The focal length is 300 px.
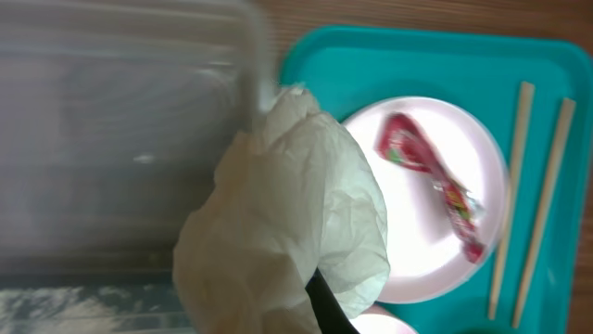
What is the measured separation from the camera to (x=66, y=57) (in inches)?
9.11

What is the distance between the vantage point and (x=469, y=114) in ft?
0.928

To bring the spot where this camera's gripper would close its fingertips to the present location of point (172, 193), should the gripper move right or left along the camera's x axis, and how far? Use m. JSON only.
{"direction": "left", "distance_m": 0.105}

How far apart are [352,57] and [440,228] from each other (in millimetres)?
181

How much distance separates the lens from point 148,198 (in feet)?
0.836

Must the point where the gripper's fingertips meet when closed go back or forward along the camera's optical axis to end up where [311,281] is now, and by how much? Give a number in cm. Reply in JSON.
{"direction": "back", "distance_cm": 1.8}

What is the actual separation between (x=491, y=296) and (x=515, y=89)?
0.210 meters

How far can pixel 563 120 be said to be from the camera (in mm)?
291

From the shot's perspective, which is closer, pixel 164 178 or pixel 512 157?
pixel 164 178

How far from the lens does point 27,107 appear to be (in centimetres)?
23.4

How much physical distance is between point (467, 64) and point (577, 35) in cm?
12.3

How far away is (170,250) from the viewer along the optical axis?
26.2cm

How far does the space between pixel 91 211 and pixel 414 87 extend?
0.987 feet

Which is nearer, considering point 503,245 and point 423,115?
point 423,115

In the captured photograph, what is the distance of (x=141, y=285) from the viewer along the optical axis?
26.2 centimetres

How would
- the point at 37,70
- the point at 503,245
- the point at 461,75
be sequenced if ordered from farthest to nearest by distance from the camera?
1. the point at 503,245
2. the point at 461,75
3. the point at 37,70

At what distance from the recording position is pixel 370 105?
0.883ft

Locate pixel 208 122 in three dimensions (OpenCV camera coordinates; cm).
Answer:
(-7.4, -3.9, 25.2)

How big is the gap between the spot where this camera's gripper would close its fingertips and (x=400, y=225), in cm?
21.5

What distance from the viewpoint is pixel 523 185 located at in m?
0.300

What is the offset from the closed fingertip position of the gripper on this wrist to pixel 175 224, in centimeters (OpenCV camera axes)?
(-10.4, 1.5, 16.5)

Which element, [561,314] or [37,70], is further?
[561,314]

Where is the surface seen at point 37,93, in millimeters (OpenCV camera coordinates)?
(-204, -59, 234)

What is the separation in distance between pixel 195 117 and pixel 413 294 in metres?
0.256

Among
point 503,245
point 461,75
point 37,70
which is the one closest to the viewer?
point 37,70

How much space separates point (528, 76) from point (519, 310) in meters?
0.240

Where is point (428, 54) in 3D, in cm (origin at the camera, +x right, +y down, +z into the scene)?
(11.9, -10.3, 27.1)
